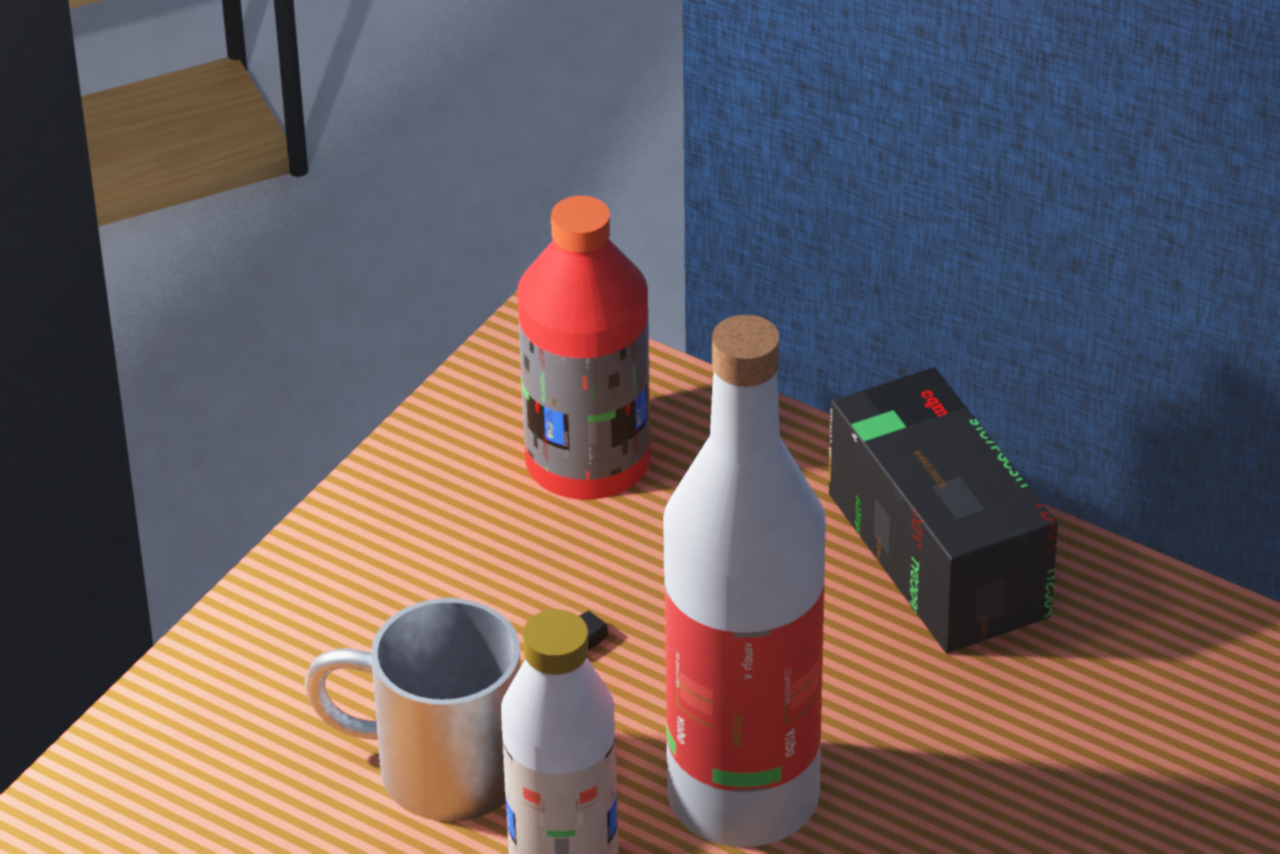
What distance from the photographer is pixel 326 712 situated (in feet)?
6.818

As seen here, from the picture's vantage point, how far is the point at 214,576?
3.199 meters

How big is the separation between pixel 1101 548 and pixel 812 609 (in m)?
0.290

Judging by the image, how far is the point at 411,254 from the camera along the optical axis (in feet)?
11.414

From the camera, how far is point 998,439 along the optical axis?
8.218 ft

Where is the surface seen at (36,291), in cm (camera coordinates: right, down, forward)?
(-37.0, -8.3, 255.5)

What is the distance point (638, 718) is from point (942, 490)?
0.195m

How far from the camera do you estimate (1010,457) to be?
2.508m

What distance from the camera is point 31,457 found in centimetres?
262.0

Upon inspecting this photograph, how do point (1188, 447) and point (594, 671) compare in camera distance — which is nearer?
point (594, 671)

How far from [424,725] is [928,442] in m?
0.322

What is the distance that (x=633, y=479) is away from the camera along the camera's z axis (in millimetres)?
2242

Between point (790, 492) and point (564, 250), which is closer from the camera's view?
point (790, 492)

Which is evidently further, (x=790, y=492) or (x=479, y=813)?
(x=479, y=813)

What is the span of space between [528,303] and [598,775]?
12.12 inches

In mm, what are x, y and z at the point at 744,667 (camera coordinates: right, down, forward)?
(49, 114, 1967)

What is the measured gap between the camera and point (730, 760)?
6.600 feet
